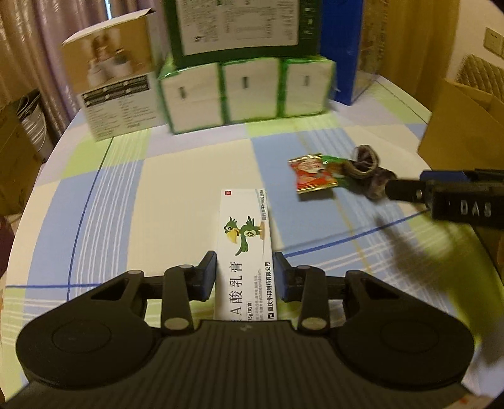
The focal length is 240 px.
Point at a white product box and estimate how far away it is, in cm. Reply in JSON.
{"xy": [245, 296], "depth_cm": 12.9}
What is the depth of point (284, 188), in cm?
25.2
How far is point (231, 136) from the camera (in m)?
0.316
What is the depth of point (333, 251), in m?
0.200
